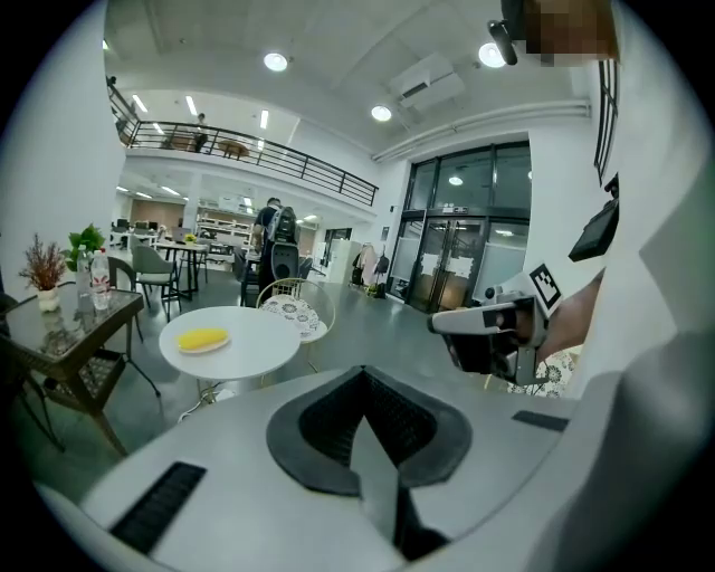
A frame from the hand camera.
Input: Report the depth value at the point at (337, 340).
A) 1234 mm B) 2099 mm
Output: B) 2099 mm
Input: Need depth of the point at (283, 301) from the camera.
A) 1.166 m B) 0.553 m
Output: A) 1.166 m
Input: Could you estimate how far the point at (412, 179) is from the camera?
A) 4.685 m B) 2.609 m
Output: A) 4.685 m
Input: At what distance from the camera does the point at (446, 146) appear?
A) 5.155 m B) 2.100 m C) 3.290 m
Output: C) 3.290 m
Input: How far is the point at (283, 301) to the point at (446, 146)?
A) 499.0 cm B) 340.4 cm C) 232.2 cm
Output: A) 499.0 cm
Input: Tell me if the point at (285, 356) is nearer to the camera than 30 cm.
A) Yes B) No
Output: B) No
